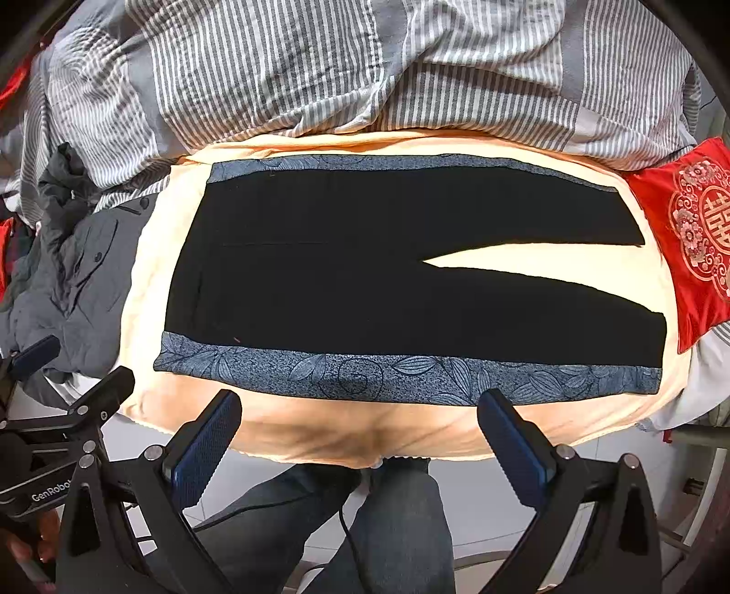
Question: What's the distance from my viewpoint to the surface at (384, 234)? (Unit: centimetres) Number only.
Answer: 36.0

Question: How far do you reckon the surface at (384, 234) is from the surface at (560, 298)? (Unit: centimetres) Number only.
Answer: 26.2

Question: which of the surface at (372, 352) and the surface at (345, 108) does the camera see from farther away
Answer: surface at (345, 108)

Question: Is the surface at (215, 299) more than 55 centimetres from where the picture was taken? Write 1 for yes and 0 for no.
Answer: 0

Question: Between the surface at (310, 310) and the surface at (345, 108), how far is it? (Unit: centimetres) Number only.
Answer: 33.5

